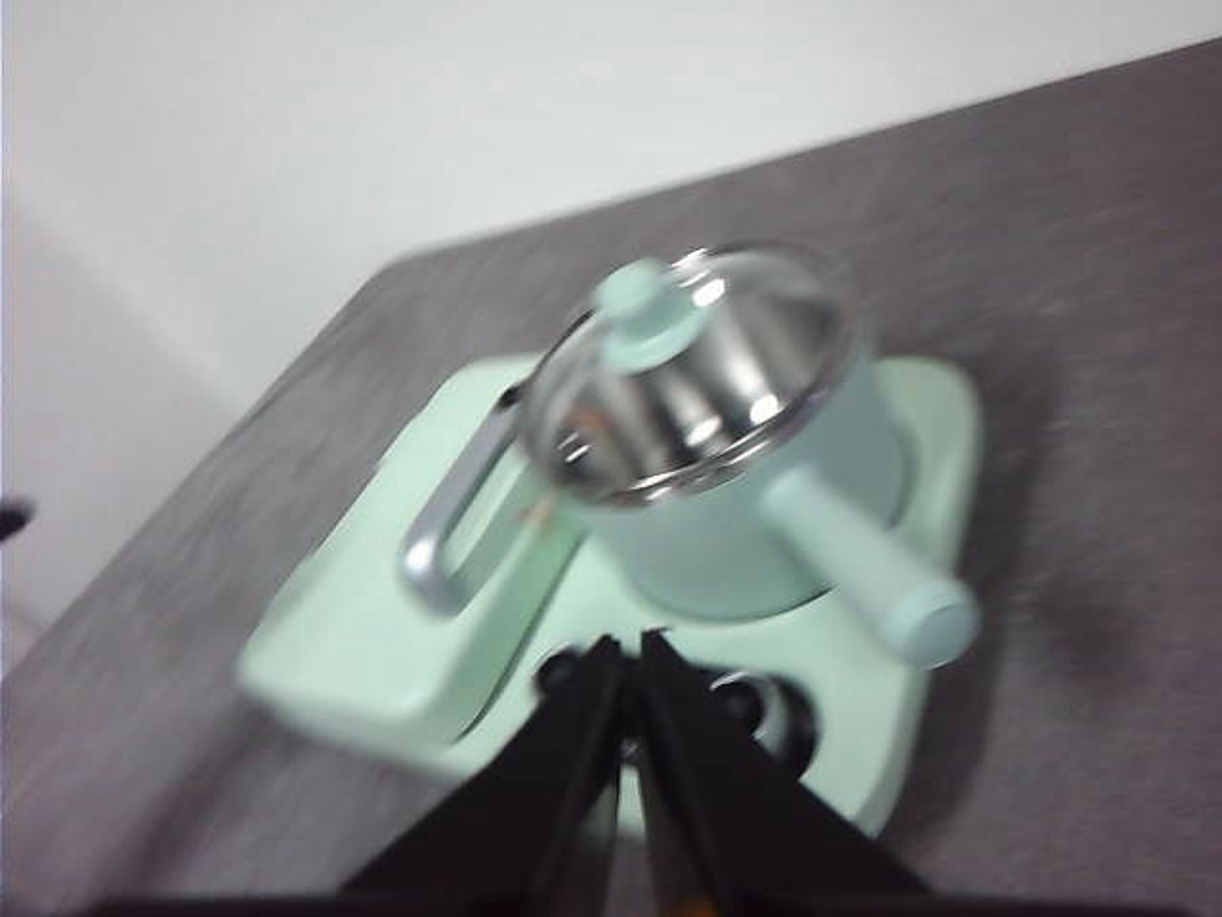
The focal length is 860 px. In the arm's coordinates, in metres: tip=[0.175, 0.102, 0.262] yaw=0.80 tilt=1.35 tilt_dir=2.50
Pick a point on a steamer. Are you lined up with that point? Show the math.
Steamer: at (764, 503)
Going straight down, the gripper lands: below the picture
Gap right in the picture ~ -0.008 m
Gap up in the picture ~ 0.168 m
Picture right, in the arm's axes = (cos(yaw), sin(yaw)) = (cos(0.80), sin(0.80)) = (0.697, 0.717)
Picture up, in the arm's axes = (-sin(yaw), cos(yaw)) = (-0.717, 0.697)
Move = gap right * picture right + gap up * picture up = -0.008 * (0.697, 0.717) + 0.168 * (-0.717, 0.697) = (-0.126, 0.111) m
New position = tip + move = (0.175, 0.102) + (-0.126, 0.111) = (0.049, 0.213) m
Distance to move = sqrt((-0.126)**2 + 0.111**2) = 0.168 m
Lined up (within 0.02 m)? 0.168 >= 0.02, so no
